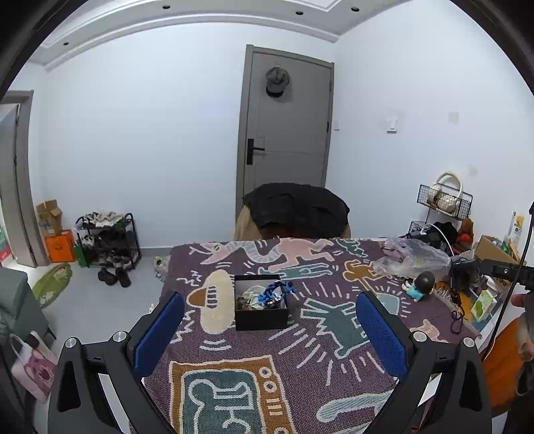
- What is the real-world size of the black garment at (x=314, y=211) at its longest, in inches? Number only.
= 18.9
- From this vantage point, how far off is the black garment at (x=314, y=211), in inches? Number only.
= 35.5
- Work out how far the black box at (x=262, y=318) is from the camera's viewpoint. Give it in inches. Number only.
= 14.5
